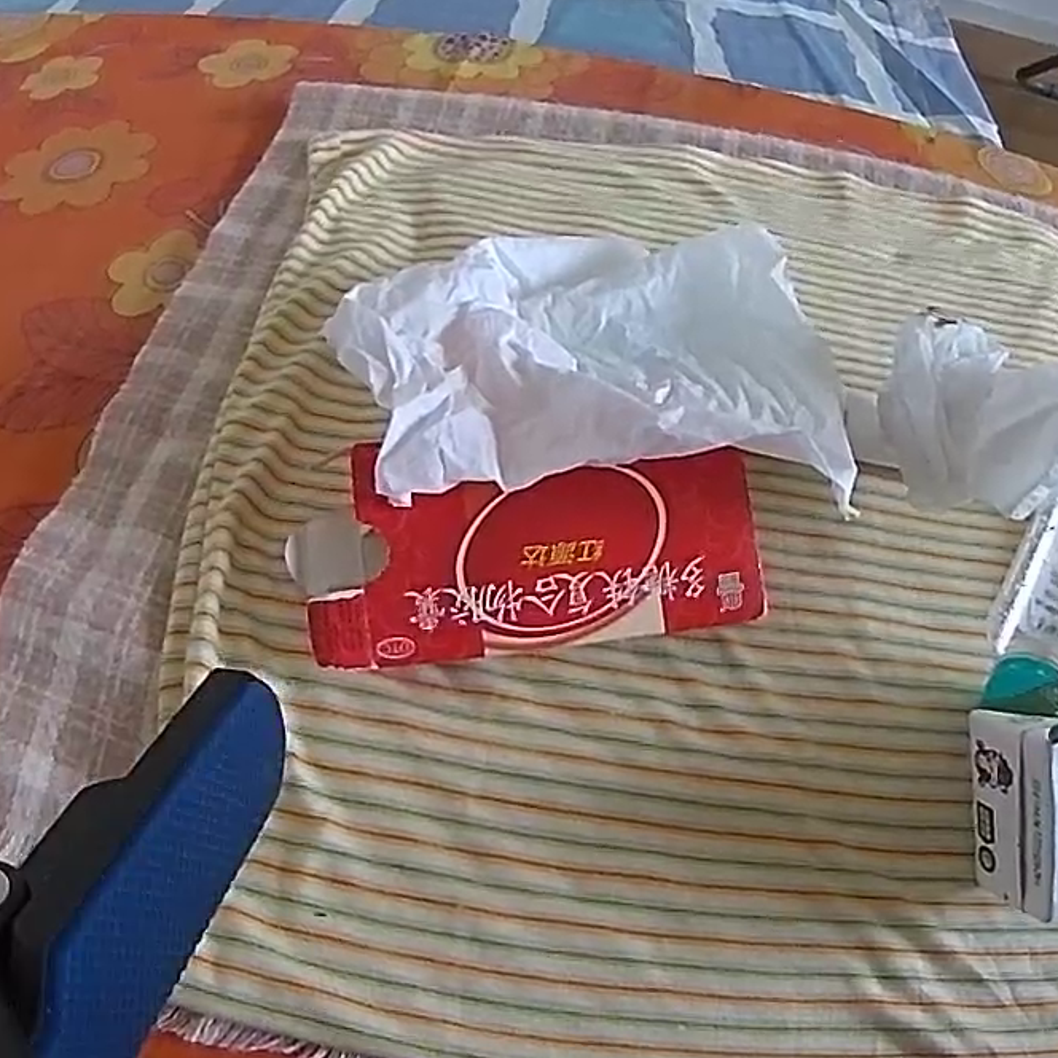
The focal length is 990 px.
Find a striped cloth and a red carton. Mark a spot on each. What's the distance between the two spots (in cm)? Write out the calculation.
Striped cloth: at (649, 865), depth ≈ 27.6 cm
Red carton: at (577, 556), depth ≈ 31.4 cm
Difference in the image plane ≈ 9.4 cm
Depth difference = 31.4 − 27.6 = 3.8 cm
Total distance = √(difference in the image plane² + depth difference²) = √(9.4² + 3.8²) = 10.1 cm
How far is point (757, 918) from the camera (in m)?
0.27
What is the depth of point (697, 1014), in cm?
24.6
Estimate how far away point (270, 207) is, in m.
0.47
